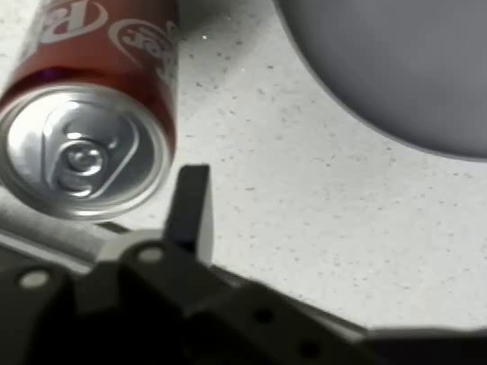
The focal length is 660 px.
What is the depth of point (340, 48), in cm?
29.7
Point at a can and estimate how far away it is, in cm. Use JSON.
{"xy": [85, 110], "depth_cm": 19.2}
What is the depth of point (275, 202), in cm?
36.0
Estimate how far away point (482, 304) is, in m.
0.43
